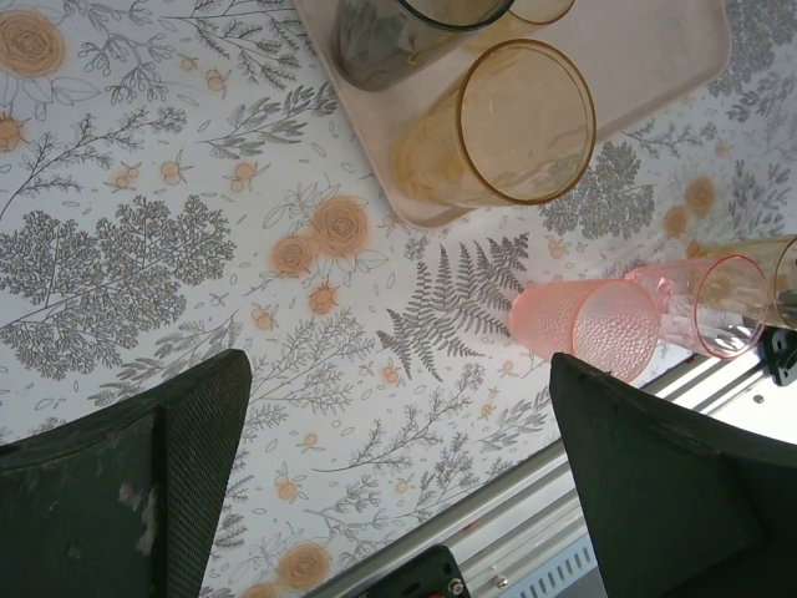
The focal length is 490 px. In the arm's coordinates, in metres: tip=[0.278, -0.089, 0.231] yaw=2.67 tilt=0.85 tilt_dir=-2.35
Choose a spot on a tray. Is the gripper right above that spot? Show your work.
Tray: pixel (643, 52)
Where the gripper would land: (303, 306)
Gap right in the image ≈ 0.309 m
Gap up in the image ≈ 0.222 m
Image right, in the arm's axes = (cos(yaw), sin(yaw)) = (cos(2.67), sin(2.67)) = (-0.891, 0.454)
Image up, in the arm's axes = (-sin(yaw), cos(yaw)) = (-0.454, -0.891)
Move = gap right * image right + gap up * image up = 0.309 * (-0.891, 0.454) + 0.222 * (-0.454, -0.891) = (-0.376, -0.058) m
Target = tip + move = (0.278, -0.089) + (-0.376, -0.058) = (-0.098, -0.147) m
Length of the move = sqrt((-0.376)^2 + (-0.058)^2) = 0.380 m
Lined up (within 0.02 m)? 0.380 >= 0.02, so no
